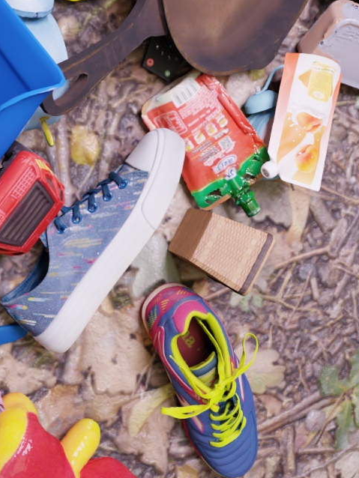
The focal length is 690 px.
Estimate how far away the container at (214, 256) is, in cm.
66.5
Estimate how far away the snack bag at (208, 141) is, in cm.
66.5
